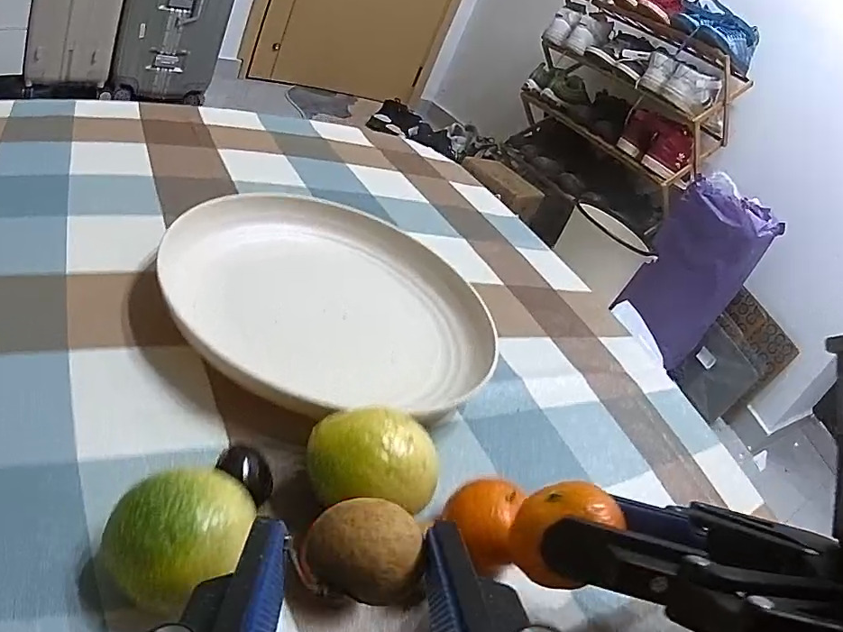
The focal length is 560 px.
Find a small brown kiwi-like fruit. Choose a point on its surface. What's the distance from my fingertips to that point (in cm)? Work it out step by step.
Where the fingertips would meet: at (353, 537), depth ≈ 13.1 cm
Small brown kiwi-like fruit: at (362, 548), depth ≈ 11.9 cm
Ahead = object depth - fingertip depth = 11.9 - 13.1 = -1.2 cm
Right of the fingertips ≈ 0.2 cm
Down from the fingertips ≈ 0.0 cm
Straight-line distance = sqrt(ahead^2 + right^2 + down^2) = sqrt((-1.2)^2 + 0.2^2 + 0.0^2) = 1.2 cm
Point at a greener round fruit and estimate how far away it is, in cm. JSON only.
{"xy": [178, 532], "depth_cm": 15.0}
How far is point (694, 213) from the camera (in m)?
1.213
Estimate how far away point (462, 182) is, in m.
0.602
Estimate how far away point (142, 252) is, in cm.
31.2
